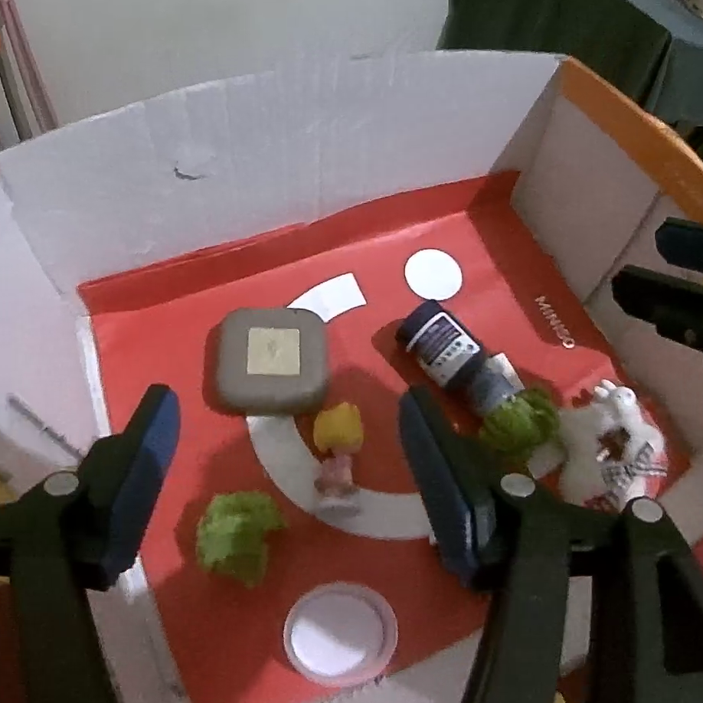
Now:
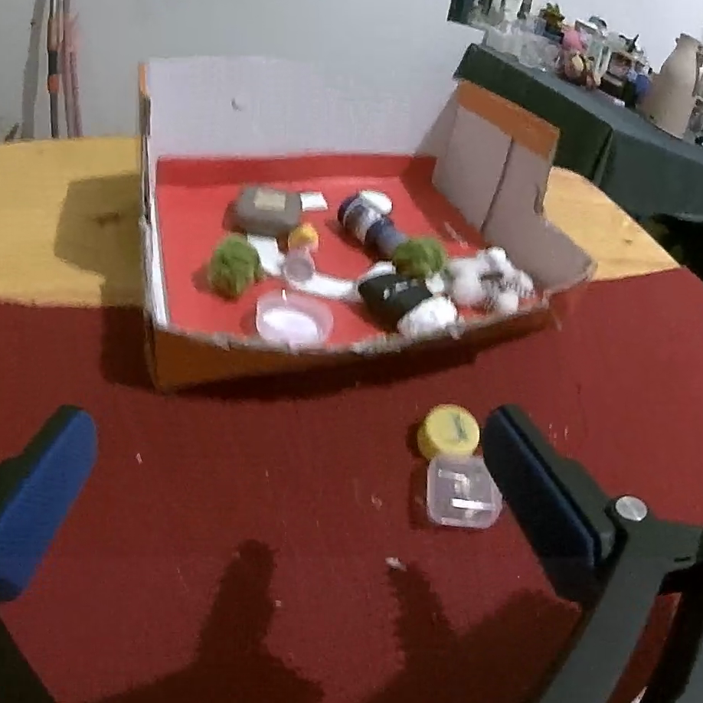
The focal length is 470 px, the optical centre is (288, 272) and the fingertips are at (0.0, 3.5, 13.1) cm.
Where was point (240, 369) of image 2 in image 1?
out of view
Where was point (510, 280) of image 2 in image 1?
[639, 449]
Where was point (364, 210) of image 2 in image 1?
[442, 343]
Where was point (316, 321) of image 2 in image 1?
[374, 612]
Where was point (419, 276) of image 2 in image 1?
[519, 465]
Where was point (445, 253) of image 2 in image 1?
[551, 406]
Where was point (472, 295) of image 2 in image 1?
[590, 487]
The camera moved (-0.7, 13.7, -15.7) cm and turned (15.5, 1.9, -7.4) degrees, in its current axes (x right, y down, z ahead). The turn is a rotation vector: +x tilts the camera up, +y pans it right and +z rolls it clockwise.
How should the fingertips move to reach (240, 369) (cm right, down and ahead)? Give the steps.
In image 1: out of view, so can't triangulate
Depth by eye ~ 21.3 cm
Right of the camera = (x - centre x) * depth / focal length = (240 - 288) * 21.3 / 470 = -2.2 cm
Down from the camera = (y - centre y) * depth / focal length = (369 - 272) * 21.3 / 470 = 4.4 cm
From the fingertips = (right, down, depth) - fingertips = (-2.2, 4.4, 21.3) - (0.0, 3.5, 13.1) = (-2.2, 0.9, 8.2) cm
Between the fingers? no
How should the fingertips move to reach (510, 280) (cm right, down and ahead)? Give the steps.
In image 1: (639, 449)
Lens distortion: too large to triangulate
Depth by eye ~ 28.9 cm
Right of the camera ~ 14.8 cm
Down from the camera ~ 0.5 cm
From the fingertips = (right, down, depth) - fingertips = (14.8, 0.5, 28.9) - (0.0, 3.5, 13.1) = (14.8, -3.0, 15.8) cm
Between the fingers? no
